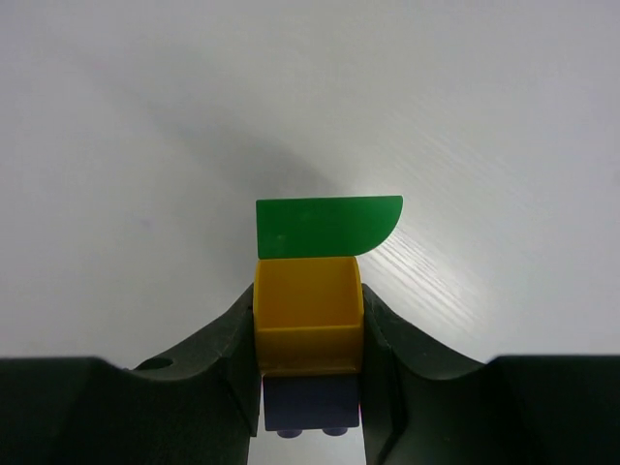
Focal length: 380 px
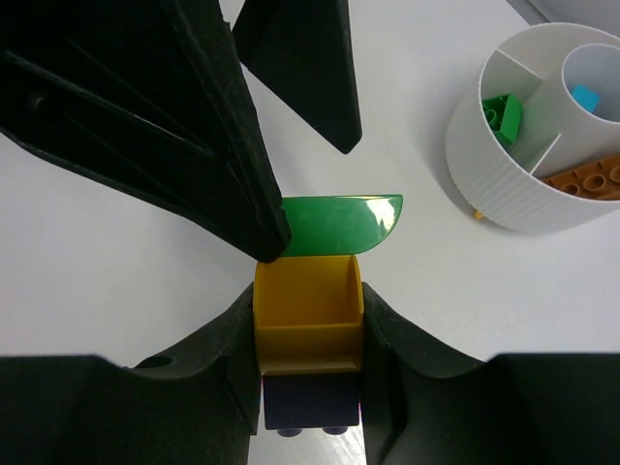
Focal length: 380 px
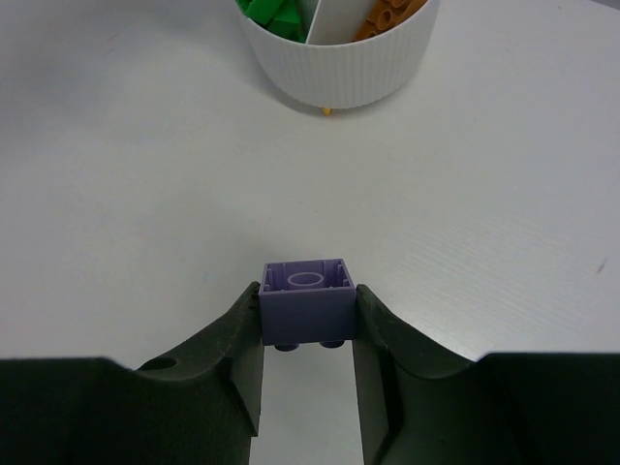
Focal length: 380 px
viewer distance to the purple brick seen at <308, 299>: 12 cm
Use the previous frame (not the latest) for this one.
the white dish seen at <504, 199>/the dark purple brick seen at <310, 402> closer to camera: The dark purple brick
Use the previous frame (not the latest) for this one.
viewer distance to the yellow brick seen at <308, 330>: 11 cm
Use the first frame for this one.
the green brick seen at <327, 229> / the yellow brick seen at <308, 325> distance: 3 cm
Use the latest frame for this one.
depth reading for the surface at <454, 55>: 33 cm
